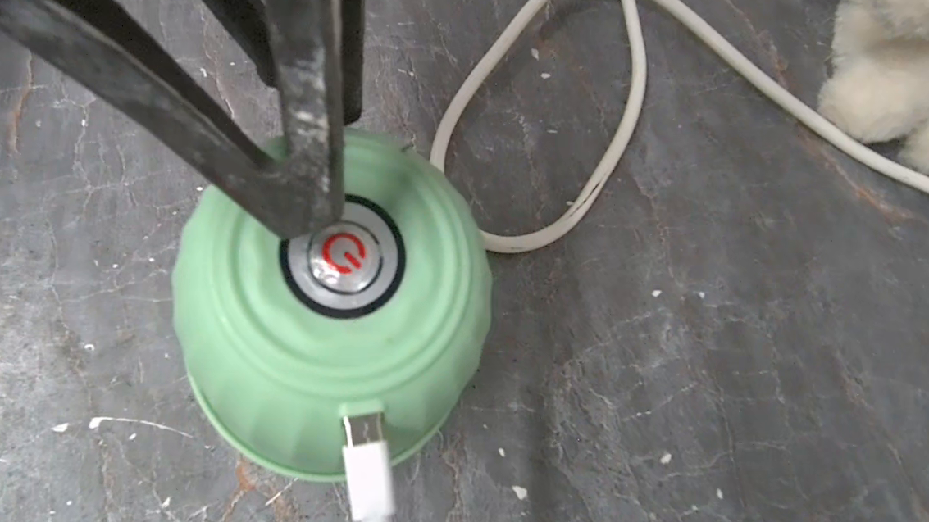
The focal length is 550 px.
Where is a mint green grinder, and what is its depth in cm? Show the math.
Location: (328, 327)
Edge pixels: (188, 373), (483, 250)
Apparent span = sqrt((483 - 188)**2 + (373 - 250)**2) = 320 px
True span ~ 7.6 cm
Depth = focal length * true span / apparent span = 550 * 7.6 / 320 = 13.1 cm
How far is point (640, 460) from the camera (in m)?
0.24
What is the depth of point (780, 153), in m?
0.30
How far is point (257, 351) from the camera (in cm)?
12.0
